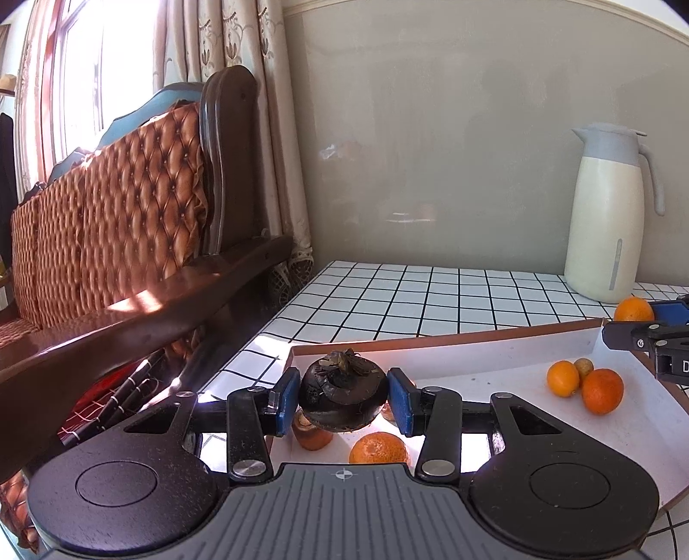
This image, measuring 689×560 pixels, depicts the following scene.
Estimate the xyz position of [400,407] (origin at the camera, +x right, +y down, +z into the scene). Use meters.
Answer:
(0.020, 0.040, 0.112)

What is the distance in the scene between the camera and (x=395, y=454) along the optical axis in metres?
0.184

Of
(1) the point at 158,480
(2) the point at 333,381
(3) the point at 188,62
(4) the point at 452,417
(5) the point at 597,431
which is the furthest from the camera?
(3) the point at 188,62

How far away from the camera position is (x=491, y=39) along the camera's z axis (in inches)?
15.13

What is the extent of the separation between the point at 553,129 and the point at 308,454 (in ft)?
1.970

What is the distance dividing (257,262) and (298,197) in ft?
0.613

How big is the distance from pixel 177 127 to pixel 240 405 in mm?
567

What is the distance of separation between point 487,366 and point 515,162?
0.391m

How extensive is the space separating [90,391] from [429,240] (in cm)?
71.7

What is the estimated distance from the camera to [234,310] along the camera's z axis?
491 millimetres

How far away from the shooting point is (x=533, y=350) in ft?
0.912

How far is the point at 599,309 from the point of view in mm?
370

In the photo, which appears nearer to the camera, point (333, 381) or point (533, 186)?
point (333, 381)

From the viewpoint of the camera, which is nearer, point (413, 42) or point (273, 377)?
point (273, 377)

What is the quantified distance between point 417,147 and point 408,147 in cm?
1.6

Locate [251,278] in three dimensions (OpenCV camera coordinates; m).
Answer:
(-0.140, -0.029, 0.473)

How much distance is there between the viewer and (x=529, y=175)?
18.52 inches

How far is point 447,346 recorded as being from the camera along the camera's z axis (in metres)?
0.277

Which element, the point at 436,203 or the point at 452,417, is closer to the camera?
the point at 452,417

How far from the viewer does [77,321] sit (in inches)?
10.54

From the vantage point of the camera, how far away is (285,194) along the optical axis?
1.947ft

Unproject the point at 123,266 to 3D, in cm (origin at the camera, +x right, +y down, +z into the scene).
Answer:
(-45.3, -6.4, 54.6)

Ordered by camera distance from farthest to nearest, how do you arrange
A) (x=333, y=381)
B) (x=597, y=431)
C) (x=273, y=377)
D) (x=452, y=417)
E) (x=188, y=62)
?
(x=188, y=62) → (x=273, y=377) → (x=597, y=431) → (x=333, y=381) → (x=452, y=417)
